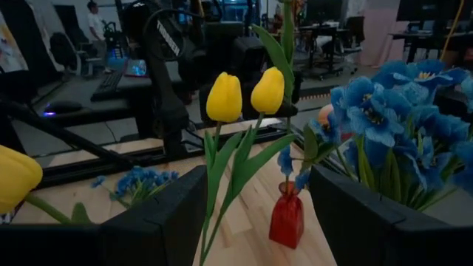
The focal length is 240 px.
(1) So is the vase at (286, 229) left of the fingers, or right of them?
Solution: right
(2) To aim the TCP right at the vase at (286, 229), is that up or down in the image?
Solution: down
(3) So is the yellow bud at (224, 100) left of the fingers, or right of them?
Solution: left
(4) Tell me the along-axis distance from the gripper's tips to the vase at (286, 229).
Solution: around 22.5 cm
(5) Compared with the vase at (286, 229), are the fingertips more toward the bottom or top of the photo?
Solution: top
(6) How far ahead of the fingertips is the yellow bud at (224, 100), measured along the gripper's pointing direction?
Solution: around 11.7 cm
